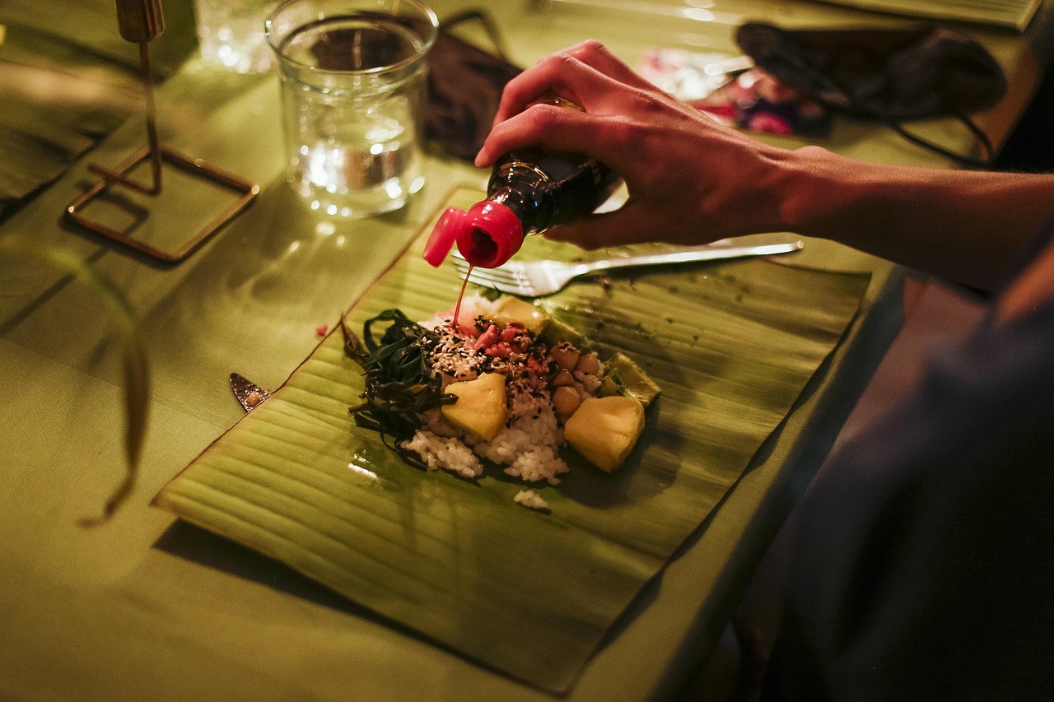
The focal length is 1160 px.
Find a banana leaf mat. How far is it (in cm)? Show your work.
Pixel: (477, 527)
Edges: (192, 522), (856, 311)
Apparent span = √((856 - 192)² + (522 - 311)²) = 697 px
Real span ≈ 32.0 cm
Distance = focal length · real span / apparent span = 1160 · 32.0 / 697 = 53.3 cm
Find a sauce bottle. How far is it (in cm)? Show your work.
Pixel: (522, 203)
Edges: (425, 258), (598, 161)
Apparent span = √((598 - 425)² + (258 - 161)²) = 198 px
Real span ≈ 9.5 cm
Distance = focal length · real span / apparent span = 1160 · 9.5 / 198 = 55.7 cm
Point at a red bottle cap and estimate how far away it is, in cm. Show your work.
Pixel: (477, 235)
Edges: (425, 244), (523, 229)
Apparent span = √((523 - 425)² + (244 - 229)²) = 99 px
Real span ≈ 4.5 cm
Distance = focal length · real span / apparent span = 1160 · 4.5 / 99 = 52.7 cm
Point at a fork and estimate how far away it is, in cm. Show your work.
Pixel: (566, 272)
Edges: (459, 272), (800, 244)
Apparent span = √((800 - 459)² + (272 - 244)²) = 342 px
Real span ≈ 19.1 cm
Distance = focal length · real span / apparent span = 1160 · 19.1 / 342 = 64.8 cm
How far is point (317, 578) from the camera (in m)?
0.492
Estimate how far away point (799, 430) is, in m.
0.575
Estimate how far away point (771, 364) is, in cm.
60.5
